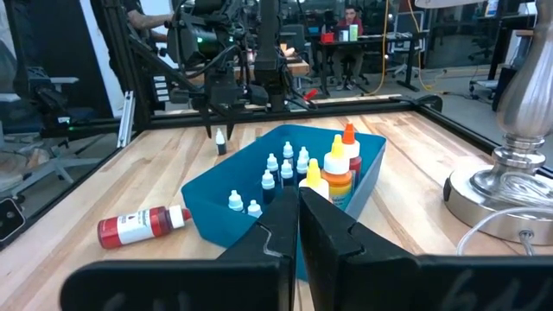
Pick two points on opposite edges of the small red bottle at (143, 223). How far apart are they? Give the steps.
Physical size ≈ 3.4 cm
Edge pixels: (140, 211), (147, 239)
Apparent size = √((147 − 140)² + (239 − 211)²) = 29 px
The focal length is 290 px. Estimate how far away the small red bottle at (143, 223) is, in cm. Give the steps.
Distance from the camera = focal length × physical size ÷ apparent size = 290 × 3.4 ÷ 29 = 34.0 cm
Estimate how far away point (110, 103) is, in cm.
328.5
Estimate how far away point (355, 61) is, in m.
3.622
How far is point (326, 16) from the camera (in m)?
3.640
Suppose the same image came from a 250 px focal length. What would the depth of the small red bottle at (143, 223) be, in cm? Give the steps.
Distance from the camera = focal length × physical size ÷ apparent size = 250 × 3.4 ÷ 29 = 29.3 cm
